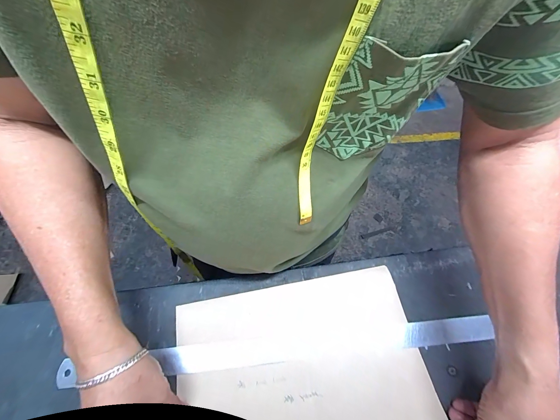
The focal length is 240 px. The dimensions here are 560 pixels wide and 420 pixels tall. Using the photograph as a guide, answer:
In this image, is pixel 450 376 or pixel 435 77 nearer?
pixel 435 77

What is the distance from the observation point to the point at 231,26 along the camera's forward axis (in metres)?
0.137

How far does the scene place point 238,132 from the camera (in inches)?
7.40

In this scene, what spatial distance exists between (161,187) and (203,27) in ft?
0.441

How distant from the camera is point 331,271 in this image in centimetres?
37.3

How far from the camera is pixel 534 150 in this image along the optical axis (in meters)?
0.236

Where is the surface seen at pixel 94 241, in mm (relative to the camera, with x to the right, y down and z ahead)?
(-192, 32, 247)

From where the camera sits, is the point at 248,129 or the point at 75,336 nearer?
the point at 248,129

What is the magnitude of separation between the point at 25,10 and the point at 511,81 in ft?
1.074

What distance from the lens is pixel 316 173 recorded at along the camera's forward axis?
0.220 meters

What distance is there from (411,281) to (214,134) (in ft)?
1.181

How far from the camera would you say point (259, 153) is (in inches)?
7.45

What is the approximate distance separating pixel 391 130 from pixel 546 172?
6.48 inches

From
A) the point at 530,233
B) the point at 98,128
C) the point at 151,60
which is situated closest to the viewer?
the point at 151,60

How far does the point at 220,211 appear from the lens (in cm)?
21.9

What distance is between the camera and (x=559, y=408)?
218mm

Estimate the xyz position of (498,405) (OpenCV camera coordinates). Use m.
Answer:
(0.215, 0.192, 0.236)

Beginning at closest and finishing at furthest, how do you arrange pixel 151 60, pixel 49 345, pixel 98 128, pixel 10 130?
pixel 151 60 < pixel 98 128 < pixel 10 130 < pixel 49 345

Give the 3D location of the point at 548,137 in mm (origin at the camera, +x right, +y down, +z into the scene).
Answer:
(257, -70, 229)

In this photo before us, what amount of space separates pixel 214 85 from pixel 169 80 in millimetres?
28

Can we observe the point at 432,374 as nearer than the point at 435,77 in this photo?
No

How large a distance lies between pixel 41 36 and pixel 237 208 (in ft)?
0.513

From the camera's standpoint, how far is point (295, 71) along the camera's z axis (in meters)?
0.157
